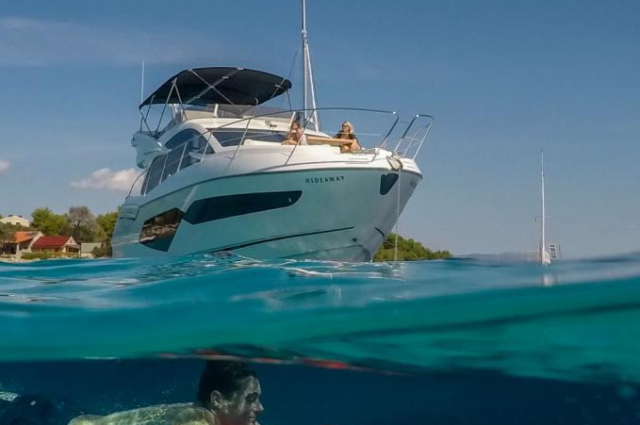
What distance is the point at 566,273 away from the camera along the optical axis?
6922 mm

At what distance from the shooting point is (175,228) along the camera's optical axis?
20036mm

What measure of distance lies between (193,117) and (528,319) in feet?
55.7

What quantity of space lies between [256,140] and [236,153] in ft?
5.16

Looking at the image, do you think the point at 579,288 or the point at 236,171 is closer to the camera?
the point at 579,288

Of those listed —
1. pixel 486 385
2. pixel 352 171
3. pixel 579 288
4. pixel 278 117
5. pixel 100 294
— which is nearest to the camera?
pixel 579 288

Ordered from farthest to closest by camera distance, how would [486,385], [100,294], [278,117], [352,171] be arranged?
1. [278,117]
2. [352,171]
3. [486,385]
4. [100,294]

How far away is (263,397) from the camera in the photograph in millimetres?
8739

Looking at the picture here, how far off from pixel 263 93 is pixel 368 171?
794 cm

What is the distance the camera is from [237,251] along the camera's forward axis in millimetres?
18531

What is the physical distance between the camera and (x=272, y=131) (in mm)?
20577

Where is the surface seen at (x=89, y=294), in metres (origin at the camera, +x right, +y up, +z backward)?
(-2.68, -0.95, -7.88)

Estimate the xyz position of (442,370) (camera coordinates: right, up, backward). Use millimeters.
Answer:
(1543, -2003, -8799)

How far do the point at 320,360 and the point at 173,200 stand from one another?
12853 mm

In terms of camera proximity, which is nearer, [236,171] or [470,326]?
[470,326]

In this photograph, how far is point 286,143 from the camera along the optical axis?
18.7 metres

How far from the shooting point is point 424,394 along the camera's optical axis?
9.28m

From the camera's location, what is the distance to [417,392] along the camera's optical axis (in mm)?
9254

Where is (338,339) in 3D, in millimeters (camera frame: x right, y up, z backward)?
(204, -1397, -7586)

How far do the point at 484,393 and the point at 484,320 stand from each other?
8.48 feet

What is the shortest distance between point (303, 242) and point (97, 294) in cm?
1081

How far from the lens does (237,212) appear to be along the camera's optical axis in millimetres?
18589
